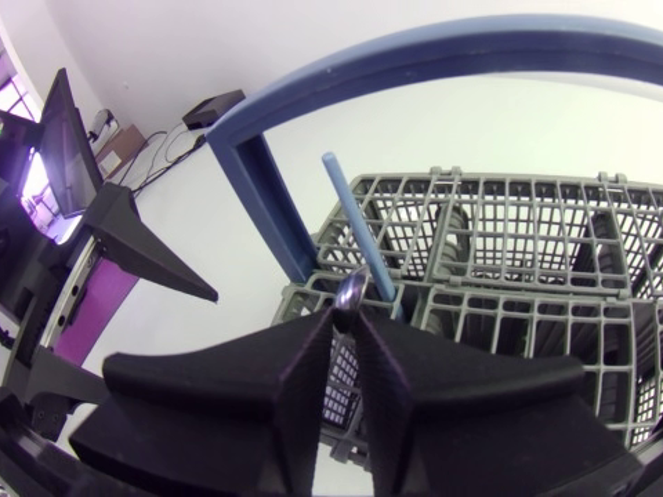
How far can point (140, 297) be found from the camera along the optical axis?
0.422 m

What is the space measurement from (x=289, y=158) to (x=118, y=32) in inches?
51.12

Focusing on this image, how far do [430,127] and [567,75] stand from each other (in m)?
0.296

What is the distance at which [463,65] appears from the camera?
0.048 m

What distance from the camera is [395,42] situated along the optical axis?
0.052 meters

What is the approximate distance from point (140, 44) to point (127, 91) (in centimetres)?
52.6

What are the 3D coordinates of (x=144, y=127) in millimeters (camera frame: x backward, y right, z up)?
(-1586, -1167, 724)

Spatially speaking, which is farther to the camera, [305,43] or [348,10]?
[305,43]

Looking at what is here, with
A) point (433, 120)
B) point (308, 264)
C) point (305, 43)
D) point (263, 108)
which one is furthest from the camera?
point (305, 43)

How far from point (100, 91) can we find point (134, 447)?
8.159 feet

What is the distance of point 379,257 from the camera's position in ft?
0.377

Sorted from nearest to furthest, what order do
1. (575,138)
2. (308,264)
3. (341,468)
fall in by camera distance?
1. (308,264)
2. (341,468)
3. (575,138)

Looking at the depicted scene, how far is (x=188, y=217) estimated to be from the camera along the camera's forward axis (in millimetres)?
516

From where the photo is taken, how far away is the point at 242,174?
4.00 inches

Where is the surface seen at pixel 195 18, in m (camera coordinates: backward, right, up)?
(-0.704, -0.431, 0.694)

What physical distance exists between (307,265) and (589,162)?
347mm

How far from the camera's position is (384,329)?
0.079 m

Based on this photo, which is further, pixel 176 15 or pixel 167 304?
pixel 176 15

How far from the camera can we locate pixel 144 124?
5.073 feet

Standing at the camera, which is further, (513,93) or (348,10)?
(348,10)

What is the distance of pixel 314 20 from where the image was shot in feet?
1.861

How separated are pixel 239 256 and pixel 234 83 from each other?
2.505 ft

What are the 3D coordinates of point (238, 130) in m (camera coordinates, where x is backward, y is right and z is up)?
(-0.086, -0.028, 0.035)
